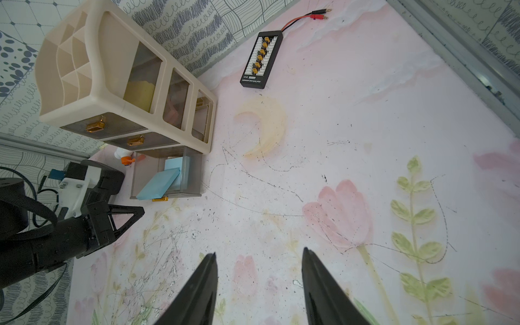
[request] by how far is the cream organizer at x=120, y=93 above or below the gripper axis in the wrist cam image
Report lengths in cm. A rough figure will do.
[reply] up by 5 cm
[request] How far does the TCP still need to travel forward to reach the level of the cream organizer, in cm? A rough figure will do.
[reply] 24 cm
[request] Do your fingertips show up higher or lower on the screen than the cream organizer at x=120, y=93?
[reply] lower
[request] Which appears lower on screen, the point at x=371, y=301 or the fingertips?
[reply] the point at x=371, y=301
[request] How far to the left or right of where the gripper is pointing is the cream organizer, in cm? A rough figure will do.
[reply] left by 22 cm
